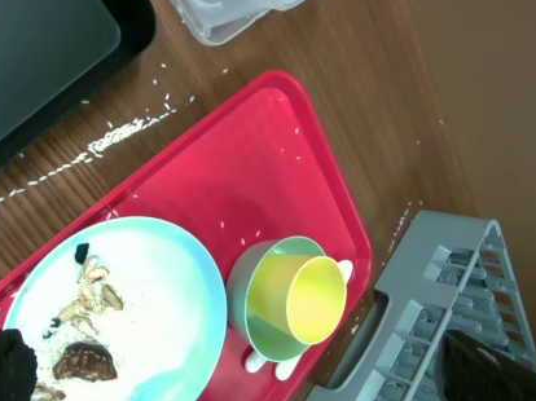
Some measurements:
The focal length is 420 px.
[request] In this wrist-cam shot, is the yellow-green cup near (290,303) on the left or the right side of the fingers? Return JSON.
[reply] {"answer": "right"}
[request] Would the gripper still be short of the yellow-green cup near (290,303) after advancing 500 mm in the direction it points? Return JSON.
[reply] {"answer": false}
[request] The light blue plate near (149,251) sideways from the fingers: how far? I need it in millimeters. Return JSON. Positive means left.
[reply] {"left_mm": 69}
